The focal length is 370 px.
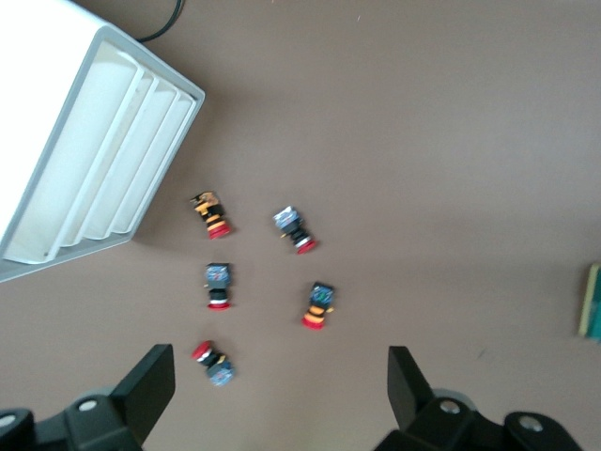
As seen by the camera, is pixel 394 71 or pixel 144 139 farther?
pixel 394 71

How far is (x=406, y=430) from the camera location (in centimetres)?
9.2

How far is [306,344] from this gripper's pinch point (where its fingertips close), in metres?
0.504

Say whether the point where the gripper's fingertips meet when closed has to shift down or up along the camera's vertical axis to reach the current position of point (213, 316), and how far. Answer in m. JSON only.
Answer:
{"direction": "down", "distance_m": 0.092}

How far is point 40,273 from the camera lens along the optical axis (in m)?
0.652

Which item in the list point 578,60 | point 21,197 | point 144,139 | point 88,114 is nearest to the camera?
point 21,197

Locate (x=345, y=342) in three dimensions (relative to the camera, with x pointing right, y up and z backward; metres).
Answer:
(0.074, -0.200, -0.644)

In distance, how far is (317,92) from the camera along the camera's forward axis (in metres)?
0.590

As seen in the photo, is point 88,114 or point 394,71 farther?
point 394,71

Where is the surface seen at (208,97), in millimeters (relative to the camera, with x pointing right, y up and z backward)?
(-156, 218, -598)

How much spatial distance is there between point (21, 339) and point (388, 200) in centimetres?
71.5

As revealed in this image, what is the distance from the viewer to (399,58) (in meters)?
0.579

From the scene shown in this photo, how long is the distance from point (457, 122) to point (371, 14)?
22.0 cm

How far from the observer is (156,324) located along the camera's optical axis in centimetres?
65.6

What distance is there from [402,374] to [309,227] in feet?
1.632

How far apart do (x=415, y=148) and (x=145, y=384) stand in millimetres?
561

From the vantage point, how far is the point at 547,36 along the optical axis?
565mm

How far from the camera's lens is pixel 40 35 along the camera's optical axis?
12.61 inches

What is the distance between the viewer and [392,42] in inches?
22.67

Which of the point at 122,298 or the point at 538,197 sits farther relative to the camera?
the point at 122,298

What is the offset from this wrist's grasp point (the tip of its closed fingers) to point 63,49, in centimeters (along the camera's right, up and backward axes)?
(-20.3, 22.2, -15.6)

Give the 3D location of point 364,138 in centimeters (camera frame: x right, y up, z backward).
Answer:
(10.1, 14.9, -59.7)

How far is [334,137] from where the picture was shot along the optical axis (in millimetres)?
599

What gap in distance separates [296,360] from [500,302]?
37.0cm

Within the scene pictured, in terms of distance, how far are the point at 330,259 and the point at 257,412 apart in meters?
0.319

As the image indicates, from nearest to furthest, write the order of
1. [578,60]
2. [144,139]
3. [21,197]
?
[21,197]
[144,139]
[578,60]

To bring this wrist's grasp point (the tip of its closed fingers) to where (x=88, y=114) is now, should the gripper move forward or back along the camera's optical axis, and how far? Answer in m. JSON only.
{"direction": "forward", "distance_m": 0.200}
